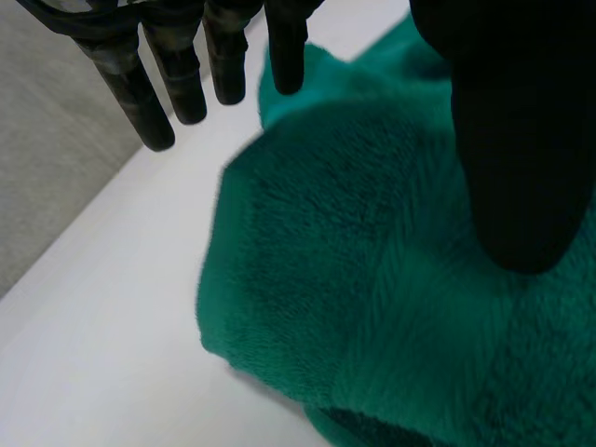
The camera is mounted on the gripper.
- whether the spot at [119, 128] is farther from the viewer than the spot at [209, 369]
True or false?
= True.
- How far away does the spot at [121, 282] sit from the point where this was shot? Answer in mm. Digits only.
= 410
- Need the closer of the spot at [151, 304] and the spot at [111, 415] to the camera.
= spot at [111, 415]
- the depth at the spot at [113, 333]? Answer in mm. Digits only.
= 363
